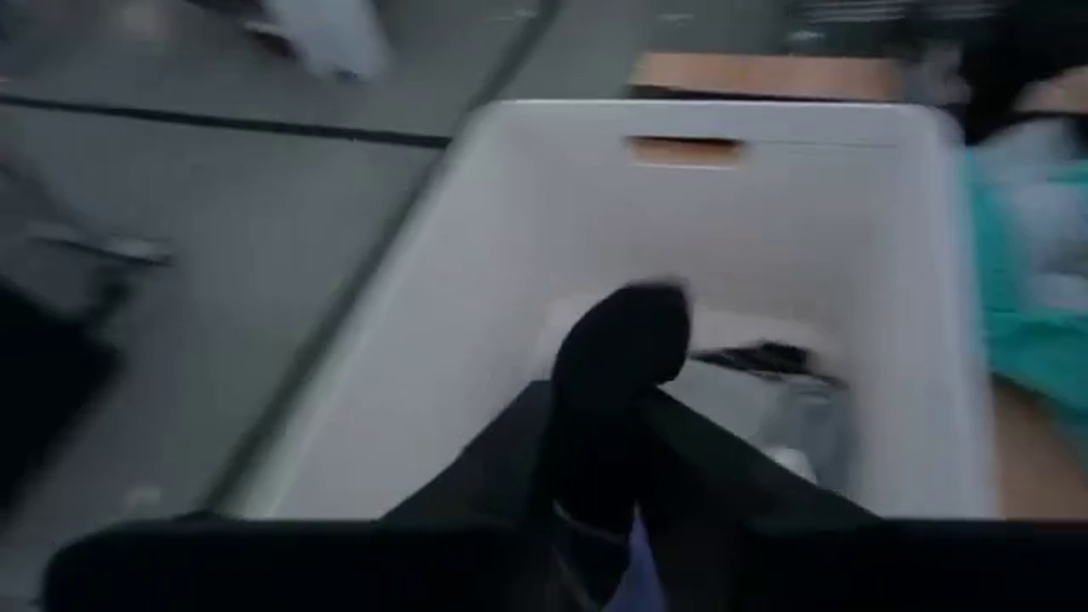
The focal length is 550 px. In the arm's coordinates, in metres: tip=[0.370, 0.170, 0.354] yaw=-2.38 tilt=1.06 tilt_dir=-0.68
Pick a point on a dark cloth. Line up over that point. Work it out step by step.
Dark cloth: at (614, 400)
Where the gripper would land: (599, 407)
Error right in the image: about 0.004 m
Error up in the image: about -0.006 m
Image right, in the arm's axes = (cos(yaw), sin(yaw)) = (cos(-2.38), sin(-2.38)) = (-0.724, -0.690)
Image up, in the arm's axes = (-sin(yaw), cos(yaw)) = (0.690, -0.724)
Move = error right * image right + error up * image up = 0.004 * (-0.724, -0.690) + (-0.006) * (0.690, -0.724) = (-0.007, 0.002) m
Goal = tip + move = (0.370, 0.170) + (-0.007, 0.002) = (0.363, 0.172) m
Length of the move = sqrt((-0.007)^2 + 0.002^2) = 0.007 m
Lined up before moving (within 0.02 m)? 0.007 < 0.02, so yes
